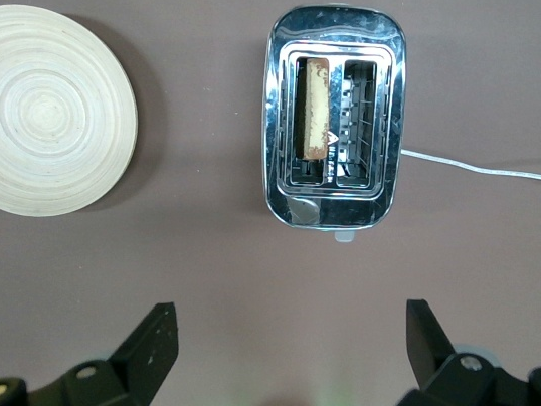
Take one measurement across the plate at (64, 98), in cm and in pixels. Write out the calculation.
True size ~ 28.5 cm
Edges: (65, 16), (65, 213)
Apparent size = 213 - 16 = 197 px
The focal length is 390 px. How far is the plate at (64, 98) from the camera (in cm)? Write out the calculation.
Depth = focal length * true size / apparent size = 390 * 28.5 / 197 = 56.4 cm
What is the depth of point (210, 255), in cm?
63.8
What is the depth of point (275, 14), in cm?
57.4
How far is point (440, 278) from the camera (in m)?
0.651
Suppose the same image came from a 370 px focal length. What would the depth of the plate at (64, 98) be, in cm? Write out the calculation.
Depth = focal length * true size / apparent size = 370 * 28.5 / 197 = 53.5 cm
